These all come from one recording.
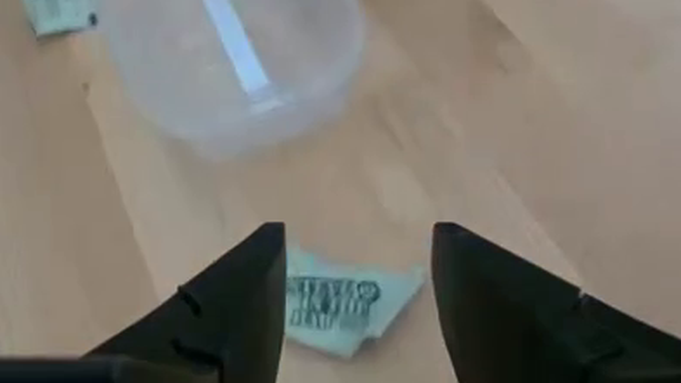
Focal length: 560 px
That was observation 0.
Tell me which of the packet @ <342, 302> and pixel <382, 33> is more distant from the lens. Pixel <382, 33>
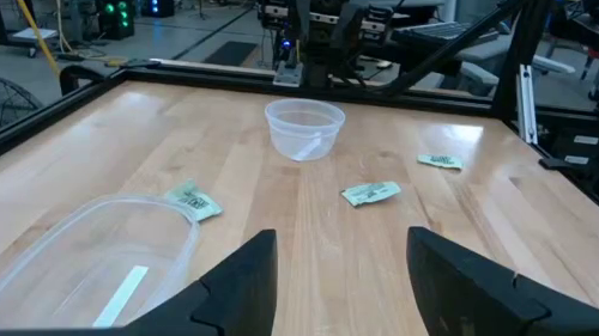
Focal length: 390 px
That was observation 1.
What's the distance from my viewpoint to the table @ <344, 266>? About 34.1 centimetres
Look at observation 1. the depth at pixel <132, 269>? About 31.5 centimetres
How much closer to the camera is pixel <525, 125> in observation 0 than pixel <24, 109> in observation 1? 152.4 centimetres
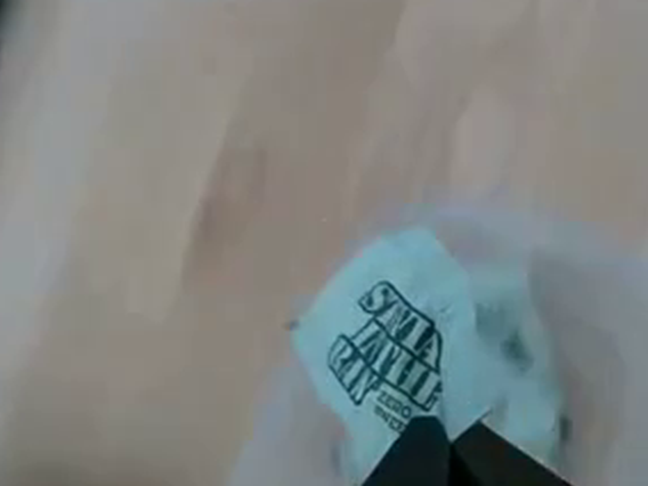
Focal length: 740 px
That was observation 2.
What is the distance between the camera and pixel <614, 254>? About 21.1 centimetres
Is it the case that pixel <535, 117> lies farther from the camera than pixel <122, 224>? No
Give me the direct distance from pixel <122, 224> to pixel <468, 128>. About 13.0 centimetres
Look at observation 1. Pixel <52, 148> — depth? About 48.5 centimetres
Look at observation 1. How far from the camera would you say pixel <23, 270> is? About 30.4 centimetres
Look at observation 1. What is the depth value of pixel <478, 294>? About 6.9 centimetres
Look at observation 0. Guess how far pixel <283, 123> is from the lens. About 23.1 centimetres
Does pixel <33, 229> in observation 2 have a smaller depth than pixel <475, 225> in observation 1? Yes
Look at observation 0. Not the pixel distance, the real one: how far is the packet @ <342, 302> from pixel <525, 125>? About 10.0 centimetres
